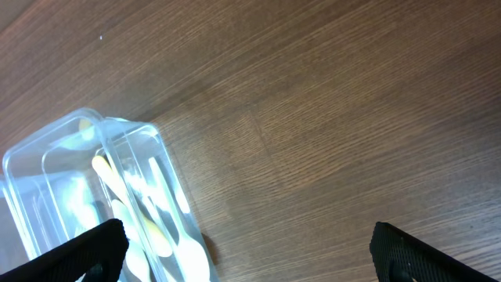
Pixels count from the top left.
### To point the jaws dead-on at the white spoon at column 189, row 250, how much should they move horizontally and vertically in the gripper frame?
The gripper should go 7.1 cm left and 17.2 cm down.

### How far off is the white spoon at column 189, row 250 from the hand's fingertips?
It measures 23.8 cm.

